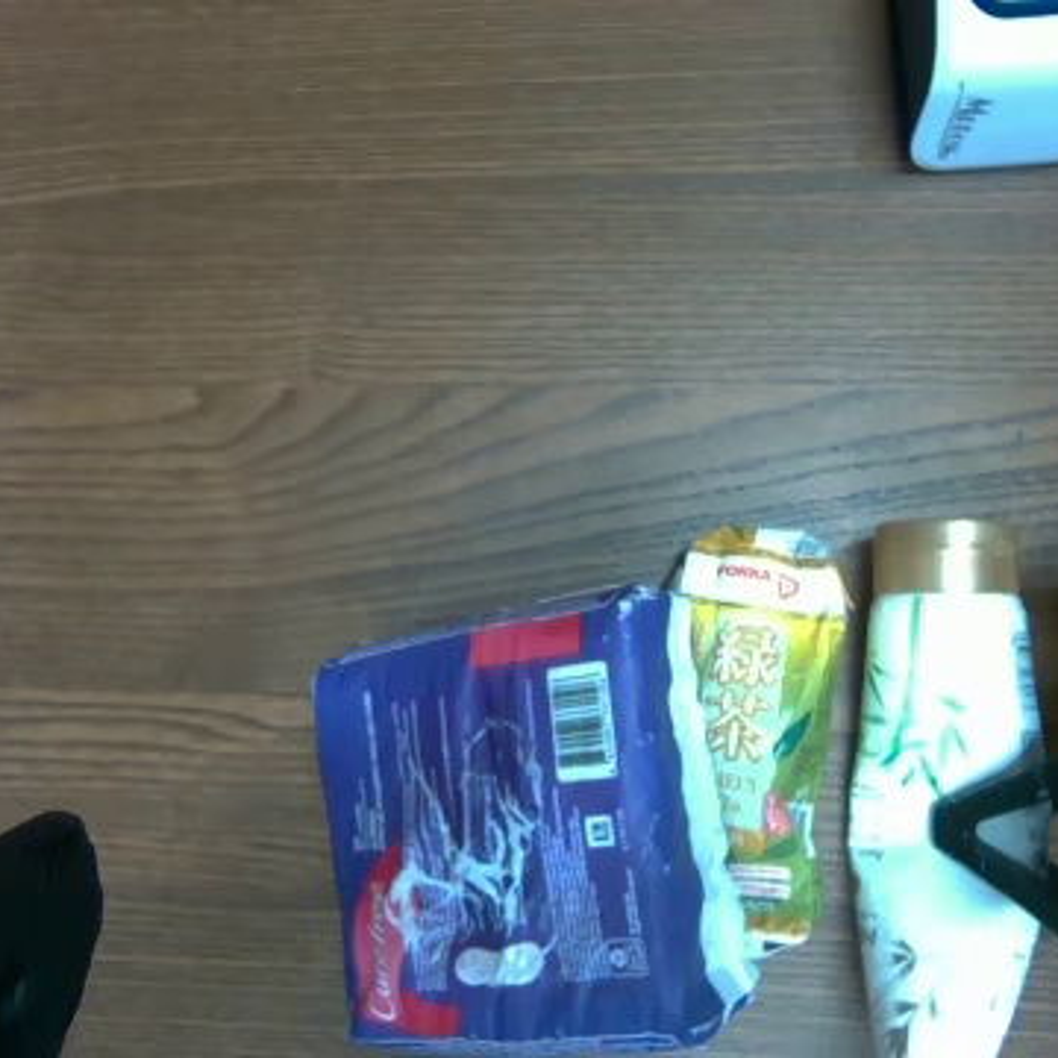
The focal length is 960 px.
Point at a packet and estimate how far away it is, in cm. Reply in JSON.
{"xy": [759, 583], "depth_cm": 32.6}
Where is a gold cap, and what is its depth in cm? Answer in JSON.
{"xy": [941, 556], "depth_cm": 31.8}
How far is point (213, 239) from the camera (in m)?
0.398
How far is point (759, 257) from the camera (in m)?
0.384
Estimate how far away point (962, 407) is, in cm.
37.0
